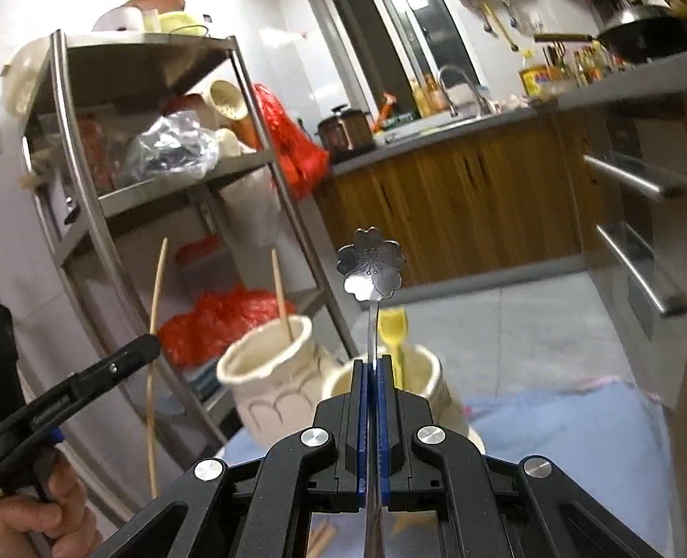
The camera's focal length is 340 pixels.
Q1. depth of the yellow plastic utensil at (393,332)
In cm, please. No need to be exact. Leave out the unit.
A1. 24

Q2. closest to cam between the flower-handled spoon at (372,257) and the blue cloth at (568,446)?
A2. flower-handled spoon

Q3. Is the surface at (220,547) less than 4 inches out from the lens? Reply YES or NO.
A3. YES

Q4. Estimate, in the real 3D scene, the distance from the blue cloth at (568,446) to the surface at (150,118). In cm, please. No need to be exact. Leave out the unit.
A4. 128

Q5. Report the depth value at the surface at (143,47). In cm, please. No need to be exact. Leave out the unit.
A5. 55

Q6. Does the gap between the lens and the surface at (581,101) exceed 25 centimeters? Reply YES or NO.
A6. YES

